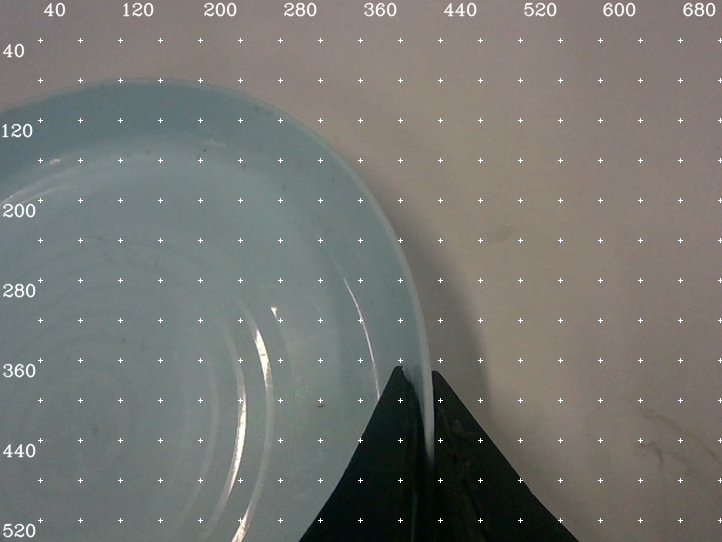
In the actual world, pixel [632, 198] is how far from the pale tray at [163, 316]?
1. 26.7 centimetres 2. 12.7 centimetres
2

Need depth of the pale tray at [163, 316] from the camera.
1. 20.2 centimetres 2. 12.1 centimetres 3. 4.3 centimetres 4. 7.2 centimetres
2

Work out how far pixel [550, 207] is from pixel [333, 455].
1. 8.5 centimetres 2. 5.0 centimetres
1

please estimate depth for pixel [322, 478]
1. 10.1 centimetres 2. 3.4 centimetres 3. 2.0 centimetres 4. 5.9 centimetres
1

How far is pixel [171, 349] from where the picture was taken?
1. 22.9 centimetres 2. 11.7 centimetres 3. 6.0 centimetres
2

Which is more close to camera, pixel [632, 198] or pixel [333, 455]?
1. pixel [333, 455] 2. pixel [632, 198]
1

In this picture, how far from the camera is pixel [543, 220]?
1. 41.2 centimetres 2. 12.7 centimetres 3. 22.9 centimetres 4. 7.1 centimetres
2

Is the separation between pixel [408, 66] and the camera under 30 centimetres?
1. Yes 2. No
1

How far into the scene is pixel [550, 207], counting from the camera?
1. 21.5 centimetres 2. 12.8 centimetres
2

